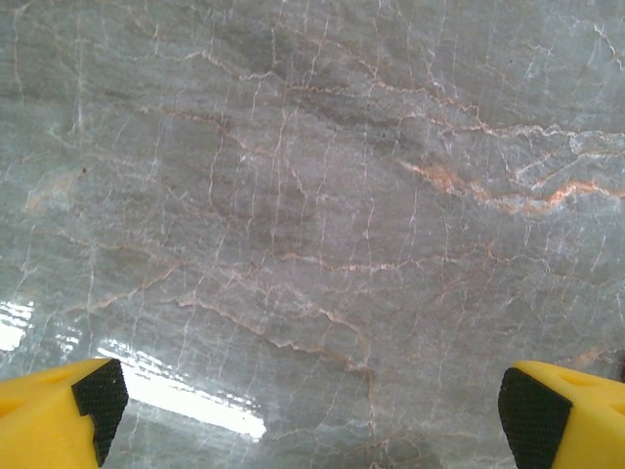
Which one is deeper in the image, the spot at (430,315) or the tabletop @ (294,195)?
the spot at (430,315)
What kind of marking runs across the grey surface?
Thin, irregular veins in whitish and orange-brown tones run across the grey surface.
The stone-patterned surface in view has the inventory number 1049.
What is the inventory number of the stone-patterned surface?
1049
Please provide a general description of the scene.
The camera looks onto a polished, stone-like surface that fills nearly the entire view. Parts of a gripper appear at the lower left and lower right corners, and bright light is reflected near the lower left. No object lies between the gripper fingers.
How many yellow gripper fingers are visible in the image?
Two yellow gripper fingers are visible.
